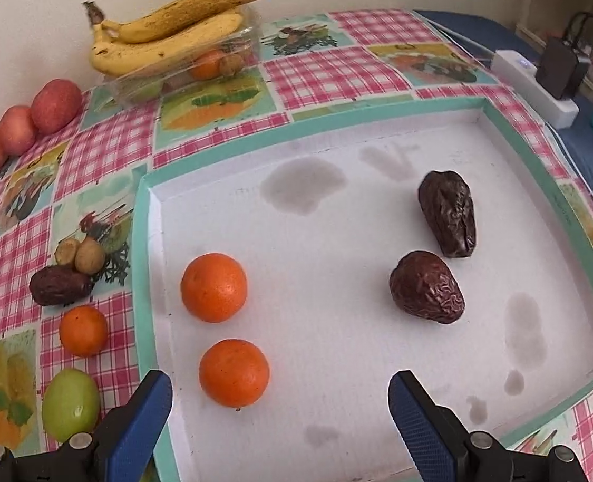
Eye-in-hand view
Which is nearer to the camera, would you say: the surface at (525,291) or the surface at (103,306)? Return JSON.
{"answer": "surface at (525,291)"}
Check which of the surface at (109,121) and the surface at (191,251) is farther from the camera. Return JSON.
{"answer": "surface at (109,121)"}
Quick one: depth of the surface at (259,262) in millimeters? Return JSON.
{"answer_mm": 203}
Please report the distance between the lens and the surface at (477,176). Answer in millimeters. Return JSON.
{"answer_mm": 222}
